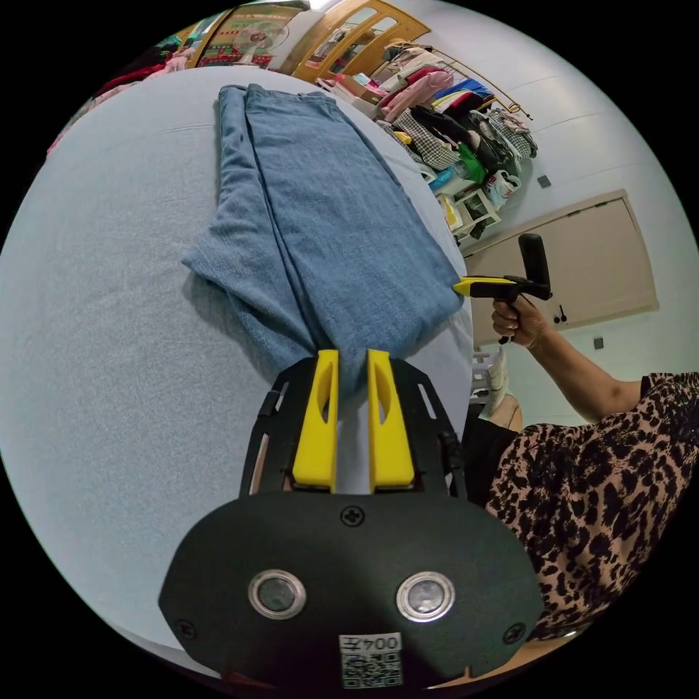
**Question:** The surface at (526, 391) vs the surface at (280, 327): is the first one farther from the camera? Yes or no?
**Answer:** yes

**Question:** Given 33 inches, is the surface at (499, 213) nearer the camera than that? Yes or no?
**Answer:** no

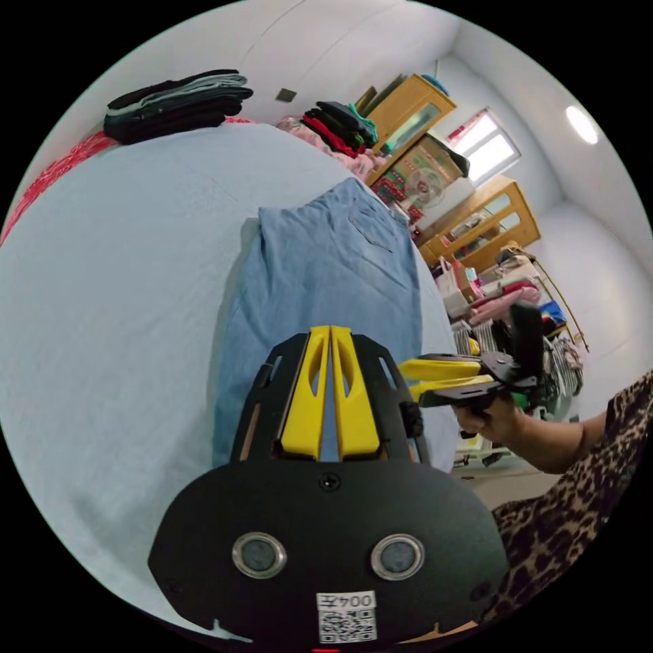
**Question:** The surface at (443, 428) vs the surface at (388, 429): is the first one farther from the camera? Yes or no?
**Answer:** yes

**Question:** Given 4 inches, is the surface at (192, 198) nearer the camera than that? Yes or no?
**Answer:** no

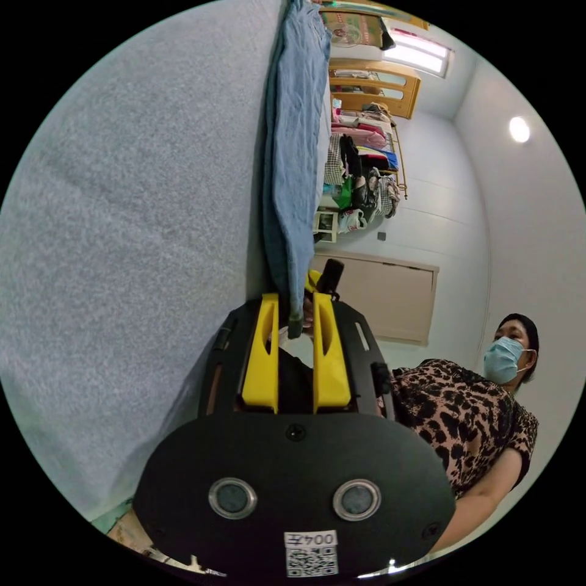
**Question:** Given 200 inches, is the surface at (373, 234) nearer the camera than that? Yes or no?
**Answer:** yes

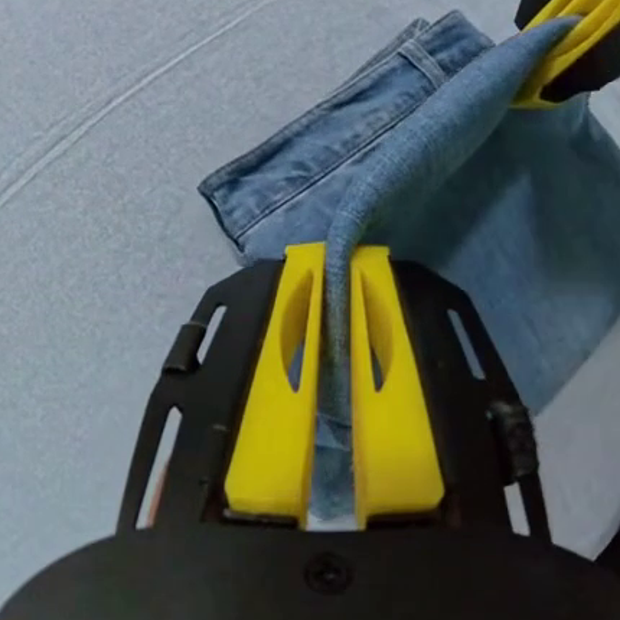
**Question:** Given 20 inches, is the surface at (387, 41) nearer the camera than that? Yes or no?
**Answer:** yes

